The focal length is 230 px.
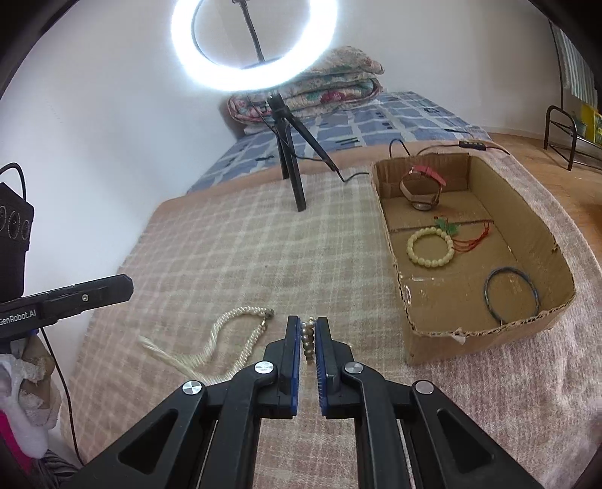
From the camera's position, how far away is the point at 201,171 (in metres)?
0.81

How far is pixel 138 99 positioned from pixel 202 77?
48.4 centimetres

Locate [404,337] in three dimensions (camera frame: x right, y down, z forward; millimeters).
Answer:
(84, 63, 173)

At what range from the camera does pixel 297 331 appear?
0.10 m

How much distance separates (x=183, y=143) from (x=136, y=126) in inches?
8.92

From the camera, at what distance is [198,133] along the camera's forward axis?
2.555 ft

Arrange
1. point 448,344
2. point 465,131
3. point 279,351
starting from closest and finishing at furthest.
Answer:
point 279,351, point 448,344, point 465,131

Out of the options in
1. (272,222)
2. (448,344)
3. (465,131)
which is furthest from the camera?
(465,131)

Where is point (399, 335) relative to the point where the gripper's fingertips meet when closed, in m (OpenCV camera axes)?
(0.085, 0.029, 0.058)

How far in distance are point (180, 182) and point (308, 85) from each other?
694 mm

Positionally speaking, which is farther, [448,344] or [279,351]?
[448,344]

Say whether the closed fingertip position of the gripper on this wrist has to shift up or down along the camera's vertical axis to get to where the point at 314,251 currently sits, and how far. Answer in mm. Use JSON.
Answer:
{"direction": "up", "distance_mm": 49}

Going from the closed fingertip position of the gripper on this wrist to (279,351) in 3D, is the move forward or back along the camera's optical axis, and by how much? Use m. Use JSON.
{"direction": "back", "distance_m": 0.040}

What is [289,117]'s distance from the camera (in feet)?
1.08

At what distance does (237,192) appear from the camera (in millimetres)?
494

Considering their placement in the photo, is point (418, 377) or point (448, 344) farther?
point (418, 377)

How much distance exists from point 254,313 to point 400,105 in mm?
1050

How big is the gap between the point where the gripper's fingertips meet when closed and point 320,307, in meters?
0.11

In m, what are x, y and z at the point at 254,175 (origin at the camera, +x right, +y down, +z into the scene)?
(-0.117, -0.210, 0.531)

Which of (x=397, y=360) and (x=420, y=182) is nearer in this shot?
(x=397, y=360)

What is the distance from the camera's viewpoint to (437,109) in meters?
0.68

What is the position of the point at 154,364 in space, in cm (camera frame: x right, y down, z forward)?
(-19.7, 13.7, 24.1)

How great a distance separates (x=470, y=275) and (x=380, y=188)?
0.598ft

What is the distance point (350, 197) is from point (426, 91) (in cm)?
141.5

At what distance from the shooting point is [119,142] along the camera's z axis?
44.0 cm

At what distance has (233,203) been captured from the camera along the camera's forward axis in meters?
0.46

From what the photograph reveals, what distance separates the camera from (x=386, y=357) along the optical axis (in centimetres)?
17.9
